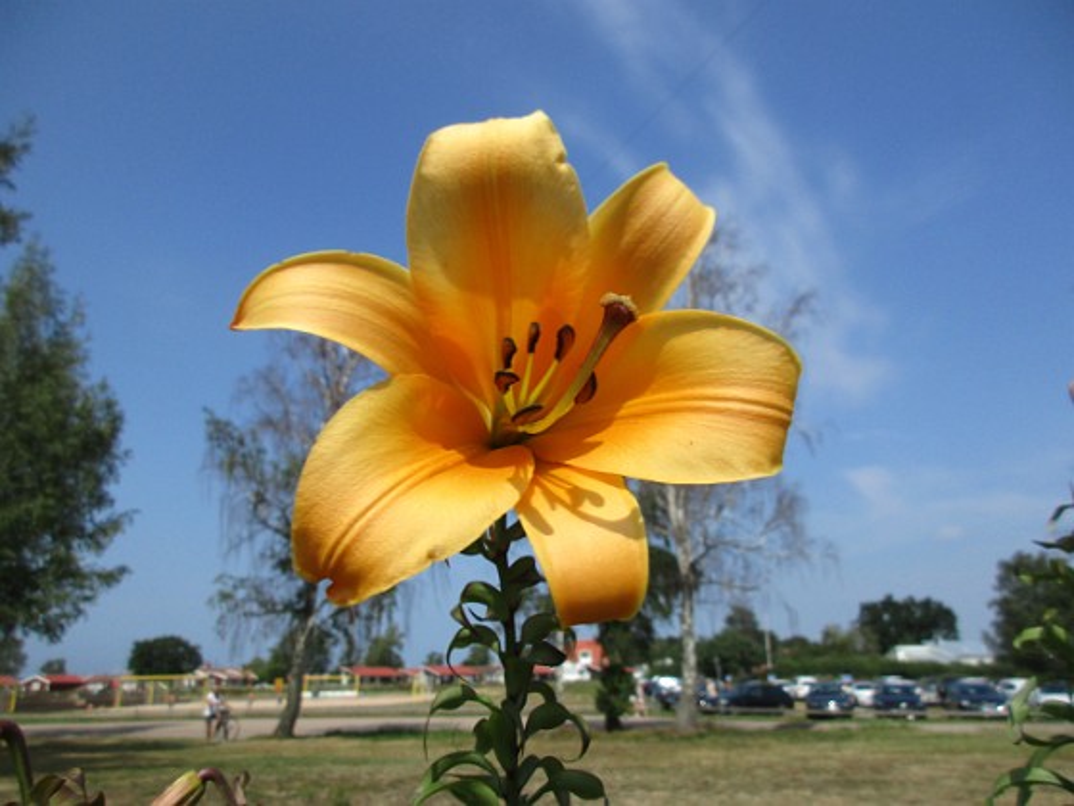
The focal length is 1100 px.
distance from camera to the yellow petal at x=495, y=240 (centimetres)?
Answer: around 38.0 cm
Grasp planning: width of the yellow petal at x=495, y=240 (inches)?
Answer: around 2.4 in
